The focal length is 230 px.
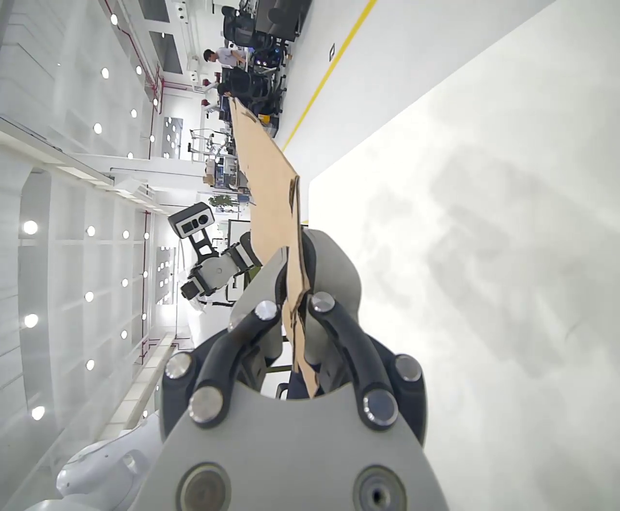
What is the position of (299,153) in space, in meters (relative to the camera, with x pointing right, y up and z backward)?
(-0.021, 1.235, -3.101)

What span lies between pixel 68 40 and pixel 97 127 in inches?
62.49

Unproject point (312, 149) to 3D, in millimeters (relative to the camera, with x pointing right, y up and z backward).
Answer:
(134, 1107, -2647)

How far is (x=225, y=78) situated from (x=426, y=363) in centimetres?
456.3

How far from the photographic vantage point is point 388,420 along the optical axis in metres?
0.054

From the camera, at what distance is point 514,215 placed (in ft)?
0.719

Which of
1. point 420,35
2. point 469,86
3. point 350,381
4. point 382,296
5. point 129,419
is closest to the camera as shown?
point 350,381

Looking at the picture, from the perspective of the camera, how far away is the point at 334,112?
6.911 ft

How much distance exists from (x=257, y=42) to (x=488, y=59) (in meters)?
4.485

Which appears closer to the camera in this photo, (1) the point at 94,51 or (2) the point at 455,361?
(2) the point at 455,361

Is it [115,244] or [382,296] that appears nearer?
[382,296]

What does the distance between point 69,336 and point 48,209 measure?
243.9 cm

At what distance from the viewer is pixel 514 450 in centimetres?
20.0

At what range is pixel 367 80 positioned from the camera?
159.8 cm

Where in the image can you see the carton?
(268, 173)

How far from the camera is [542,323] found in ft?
0.628

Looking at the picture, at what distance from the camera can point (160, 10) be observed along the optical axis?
5104 mm

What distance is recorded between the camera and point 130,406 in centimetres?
482.8
